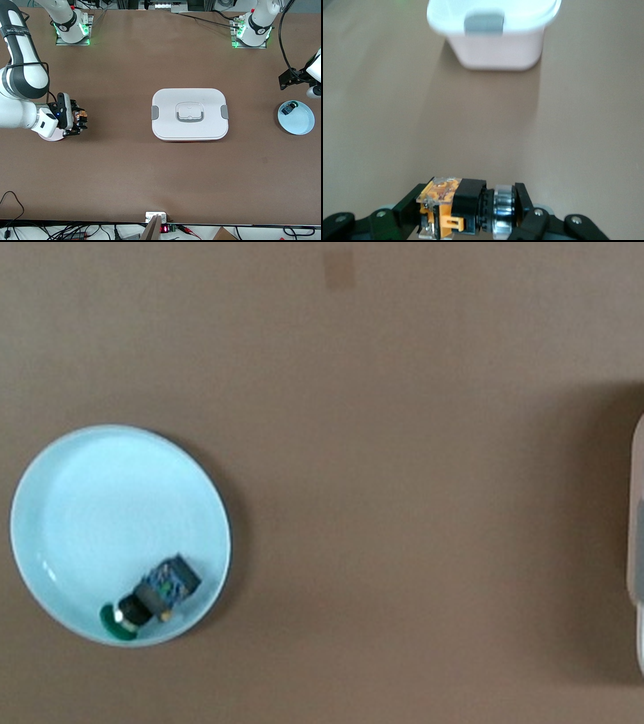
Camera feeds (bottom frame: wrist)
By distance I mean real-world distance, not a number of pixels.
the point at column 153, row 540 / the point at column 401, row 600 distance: 0.22 m
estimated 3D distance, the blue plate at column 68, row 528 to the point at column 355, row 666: 0.27 m
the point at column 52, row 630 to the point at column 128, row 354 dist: 0.25 m
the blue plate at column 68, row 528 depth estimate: 0.61 m
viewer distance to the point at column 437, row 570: 0.57 m
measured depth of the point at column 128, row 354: 0.58 m
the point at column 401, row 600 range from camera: 0.57 m
